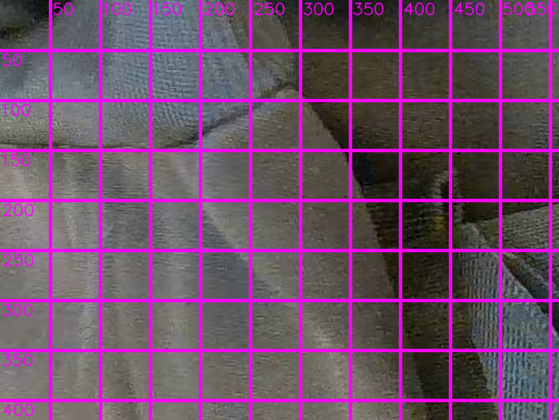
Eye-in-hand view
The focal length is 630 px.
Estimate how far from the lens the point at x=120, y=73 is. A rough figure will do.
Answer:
5 inches
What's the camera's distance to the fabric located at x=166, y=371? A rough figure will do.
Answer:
6 inches
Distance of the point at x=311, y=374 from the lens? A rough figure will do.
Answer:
5 inches
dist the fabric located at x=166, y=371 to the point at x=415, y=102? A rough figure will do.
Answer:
3 inches
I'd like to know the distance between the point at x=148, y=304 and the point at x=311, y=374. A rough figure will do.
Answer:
2 inches
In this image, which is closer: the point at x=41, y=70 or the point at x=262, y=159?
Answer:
The point at x=262, y=159
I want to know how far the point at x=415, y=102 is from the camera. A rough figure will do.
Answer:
6 inches
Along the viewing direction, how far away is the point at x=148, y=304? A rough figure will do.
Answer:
6 inches
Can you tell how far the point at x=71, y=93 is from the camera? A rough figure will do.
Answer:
6 inches
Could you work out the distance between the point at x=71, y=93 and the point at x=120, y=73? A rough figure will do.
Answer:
1 inch
